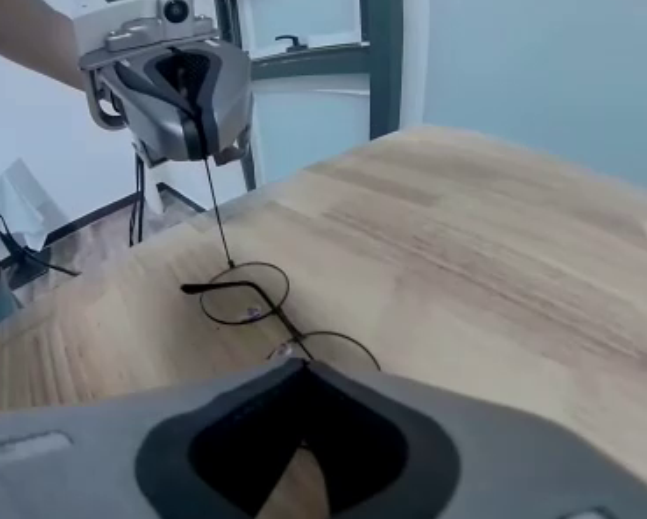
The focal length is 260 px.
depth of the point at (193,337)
Somewhere near 131 millimetres.
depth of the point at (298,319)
Somewhere near 142 millimetres.
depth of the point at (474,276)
Somewhere near 162 millimetres.
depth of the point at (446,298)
Somewhere near 150 millimetres.
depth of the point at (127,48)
Somewhere near 119 millimetres.
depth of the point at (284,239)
Somewhere near 198 millimetres.
